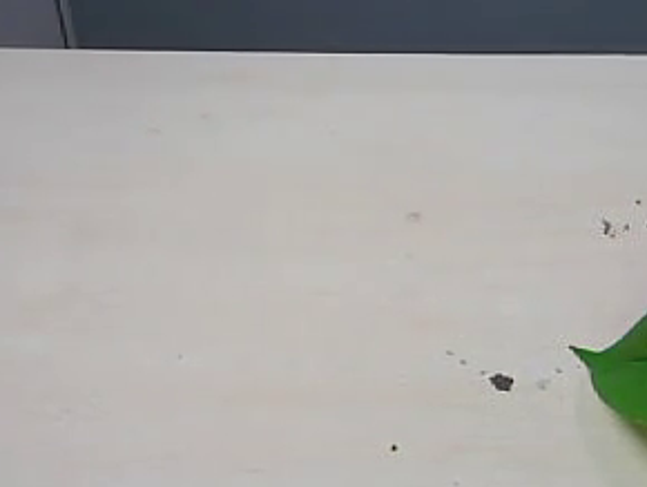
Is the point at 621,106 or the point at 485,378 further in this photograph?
the point at 621,106

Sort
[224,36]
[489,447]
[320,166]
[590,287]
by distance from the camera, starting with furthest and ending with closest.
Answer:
[224,36]
[320,166]
[590,287]
[489,447]

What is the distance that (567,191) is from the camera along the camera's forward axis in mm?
529

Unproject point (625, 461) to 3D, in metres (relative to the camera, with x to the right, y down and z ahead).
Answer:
(0.102, 0.074, 0.368)

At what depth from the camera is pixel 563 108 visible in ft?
2.001

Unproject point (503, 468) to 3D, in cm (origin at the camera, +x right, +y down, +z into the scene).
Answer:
(6.1, 7.6, 36.8)

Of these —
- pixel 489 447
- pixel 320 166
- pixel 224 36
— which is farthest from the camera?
pixel 224 36

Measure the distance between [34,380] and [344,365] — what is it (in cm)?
11.8

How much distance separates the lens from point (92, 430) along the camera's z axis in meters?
0.391

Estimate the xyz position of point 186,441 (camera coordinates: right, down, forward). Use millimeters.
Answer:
(-48, 70, 383)

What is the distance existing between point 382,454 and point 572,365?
3.45 inches

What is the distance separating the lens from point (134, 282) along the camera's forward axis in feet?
1.550

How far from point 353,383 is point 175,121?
9.93 inches

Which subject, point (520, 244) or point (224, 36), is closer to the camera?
point (520, 244)

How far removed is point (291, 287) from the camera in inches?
18.33

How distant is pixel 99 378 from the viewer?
16.36 inches

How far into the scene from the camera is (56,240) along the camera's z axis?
503 mm

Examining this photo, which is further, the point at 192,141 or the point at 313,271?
the point at 192,141

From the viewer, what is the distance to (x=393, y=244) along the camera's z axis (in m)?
0.493

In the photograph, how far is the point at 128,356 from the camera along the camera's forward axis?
427 millimetres

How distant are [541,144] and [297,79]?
16.1 centimetres

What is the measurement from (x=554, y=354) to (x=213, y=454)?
138mm

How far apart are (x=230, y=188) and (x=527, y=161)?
150mm
